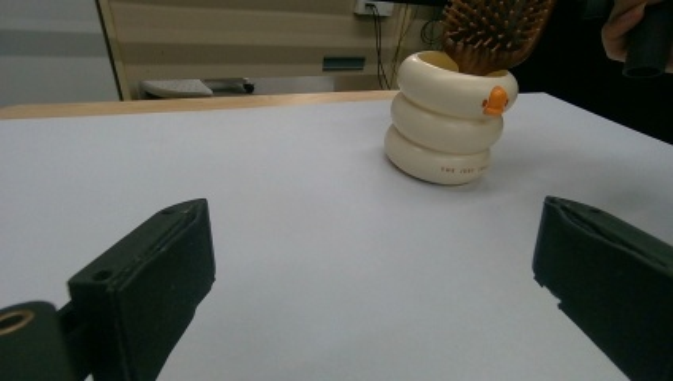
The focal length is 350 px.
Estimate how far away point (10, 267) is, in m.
0.19
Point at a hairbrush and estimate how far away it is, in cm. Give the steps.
Location: (494, 27)
Opposite edges: (443, 38), (538, 38)
Apparent span = 538 − 443 = 95 px
Physical span ≈ 7.5 cm
Distance from the camera = focal length × physical span ÷ apparent span = 350 × 7.5 ÷ 95 = 27.6 cm
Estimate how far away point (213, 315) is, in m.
0.18
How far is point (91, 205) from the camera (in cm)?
24.1
